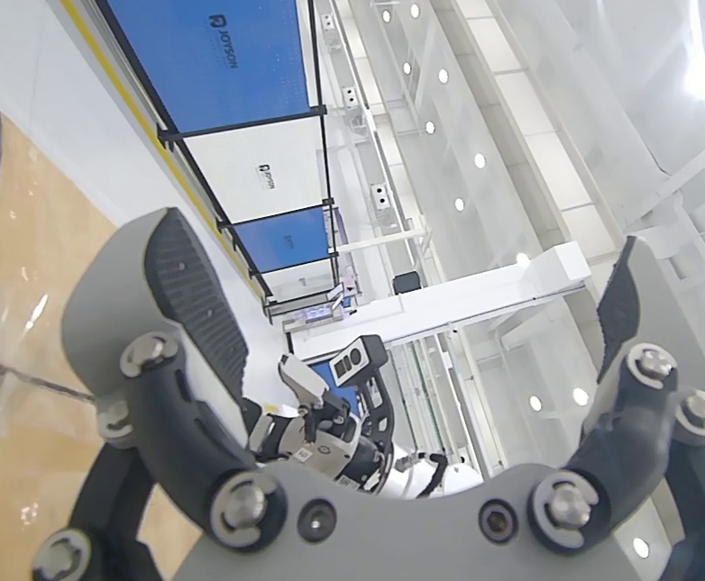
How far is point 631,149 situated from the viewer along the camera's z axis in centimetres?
696.6

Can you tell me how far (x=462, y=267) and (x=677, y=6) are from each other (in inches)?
263.74

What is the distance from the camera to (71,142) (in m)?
1.85

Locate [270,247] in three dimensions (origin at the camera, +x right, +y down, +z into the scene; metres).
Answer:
(-0.929, -0.506, 5.103)

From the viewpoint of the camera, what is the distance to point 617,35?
6679 mm

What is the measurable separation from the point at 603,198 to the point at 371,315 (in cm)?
492.2

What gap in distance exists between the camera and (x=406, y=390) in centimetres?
1000.8

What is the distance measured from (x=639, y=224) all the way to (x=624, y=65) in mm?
3047

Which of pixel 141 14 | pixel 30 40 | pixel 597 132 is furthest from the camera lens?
pixel 597 132

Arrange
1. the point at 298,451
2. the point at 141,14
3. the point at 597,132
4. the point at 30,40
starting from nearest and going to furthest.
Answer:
the point at 298,451
the point at 30,40
the point at 141,14
the point at 597,132

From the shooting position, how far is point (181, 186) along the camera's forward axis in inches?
132.88

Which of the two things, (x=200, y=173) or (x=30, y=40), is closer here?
(x=30, y=40)

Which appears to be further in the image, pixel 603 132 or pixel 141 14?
pixel 603 132

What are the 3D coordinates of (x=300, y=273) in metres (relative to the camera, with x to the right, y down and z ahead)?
(-0.686, -0.243, 6.016)

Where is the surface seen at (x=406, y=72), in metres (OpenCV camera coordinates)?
(1.362, -5.713, 10.524)

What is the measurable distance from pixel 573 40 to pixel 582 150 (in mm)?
2160

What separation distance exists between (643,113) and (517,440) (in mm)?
7149

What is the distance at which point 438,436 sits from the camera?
32.194 ft

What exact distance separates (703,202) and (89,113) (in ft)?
27.52

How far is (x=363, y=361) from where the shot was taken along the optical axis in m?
0.49

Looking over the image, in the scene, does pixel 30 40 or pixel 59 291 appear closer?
pixel 59 291

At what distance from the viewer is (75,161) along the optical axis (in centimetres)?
187.6

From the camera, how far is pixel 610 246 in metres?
7.50
